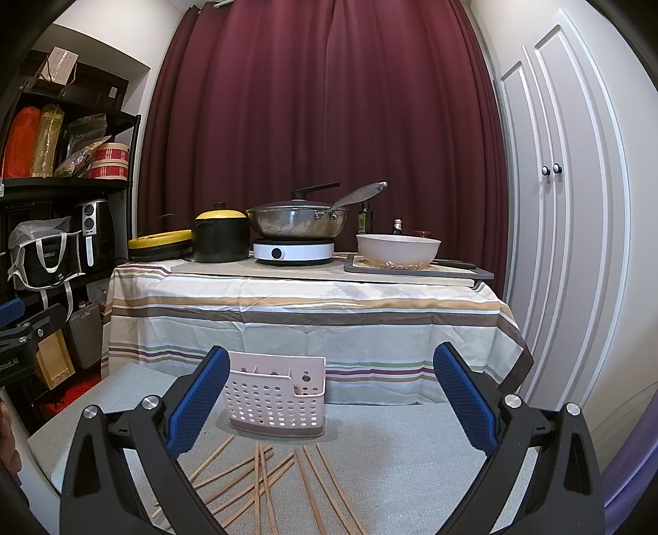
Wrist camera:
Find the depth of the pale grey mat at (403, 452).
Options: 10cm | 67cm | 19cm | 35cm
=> 35cm
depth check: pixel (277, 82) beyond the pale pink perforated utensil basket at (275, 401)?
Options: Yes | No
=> Yes
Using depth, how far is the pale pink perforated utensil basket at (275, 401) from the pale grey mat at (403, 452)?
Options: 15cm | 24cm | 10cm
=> 24cm
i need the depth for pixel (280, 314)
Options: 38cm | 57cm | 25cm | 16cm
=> 57cm
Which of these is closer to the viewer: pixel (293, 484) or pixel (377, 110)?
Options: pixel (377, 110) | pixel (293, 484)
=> pixel (293, 484)
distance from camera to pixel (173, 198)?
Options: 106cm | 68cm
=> 106cm
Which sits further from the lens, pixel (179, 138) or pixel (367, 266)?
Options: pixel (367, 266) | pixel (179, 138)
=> pixel (179, 138)
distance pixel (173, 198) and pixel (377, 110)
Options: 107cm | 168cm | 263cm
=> 107cm
